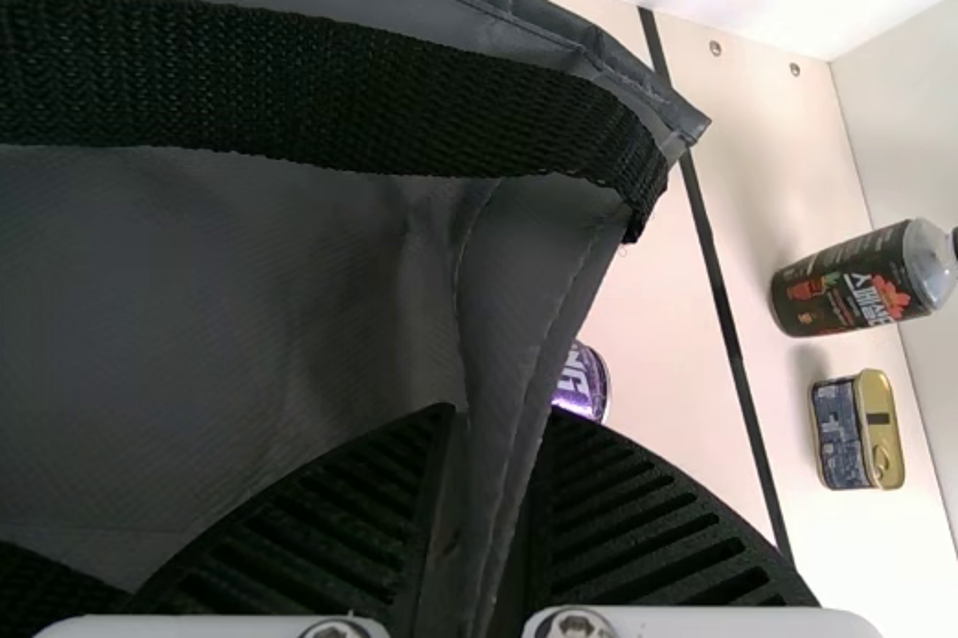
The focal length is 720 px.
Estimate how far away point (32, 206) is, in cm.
16.7
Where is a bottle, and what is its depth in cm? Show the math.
Location: (894, 274)
Edge pixels: (870, 232), (900, 319)
Size in pixels = √((900 − 870)² + (319 − 232)²) = 92 px
Actual size ≈ 6.8 cm
Distance from the camera = focal length × actual size / size in pixels = 720 × 6.8 / 92 = 53.2 cm
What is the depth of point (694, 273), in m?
0.54
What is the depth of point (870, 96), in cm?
74.2
